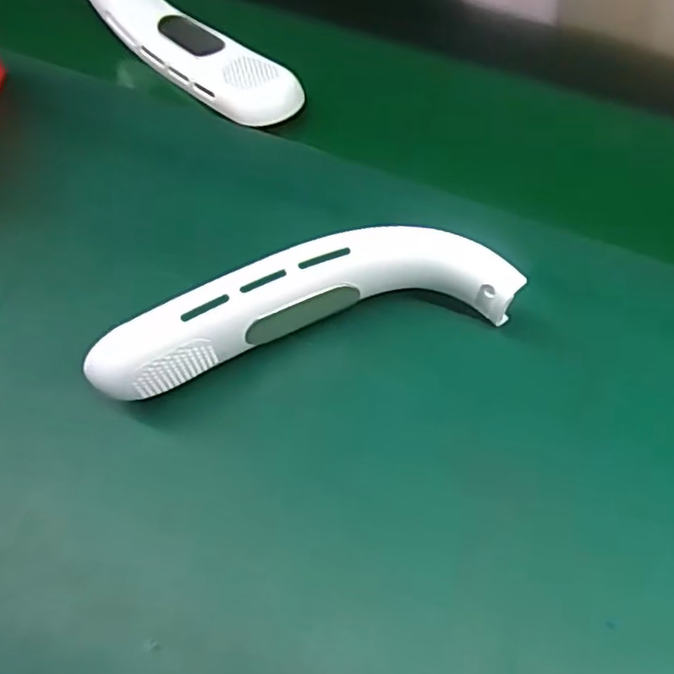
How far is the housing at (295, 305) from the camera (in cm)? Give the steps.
Opposite edges: (83, 362), (518, 271)
Physical span ≈ 21.6 cm
Span in pixels = √((518 - 83)² + (362 - 271)²) = 444 px
Focal length ≈ 660 px
Depth = focal length · physical span / span in pixels = 660 · 21.6 / 444 = 32.1 cm
